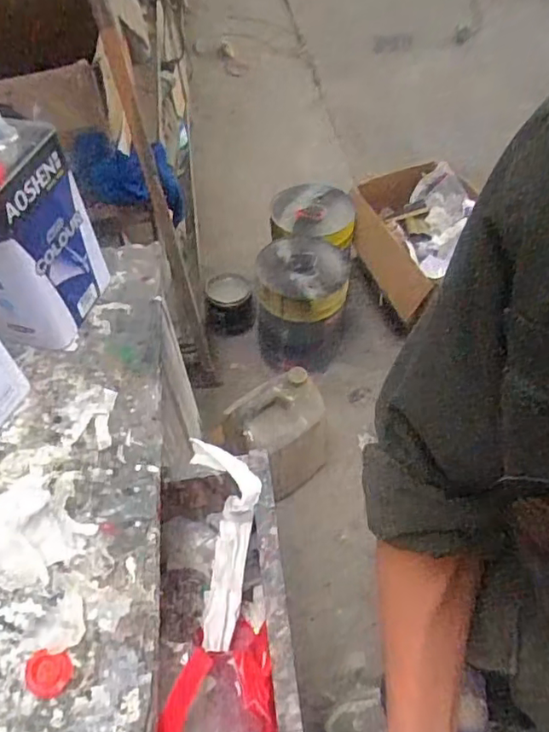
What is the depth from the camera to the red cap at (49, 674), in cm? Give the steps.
Edges: (46, 649), (46, 700)
Actual span across the line of sight ≈ 4.9 cm
Span in pixels = 700 - 649 = 51 px
Focal length ≈ 580 px
Distance from the camera = focal length * actual span / span in pixels = 580 * 4.9 / 51 = 55.7 cm
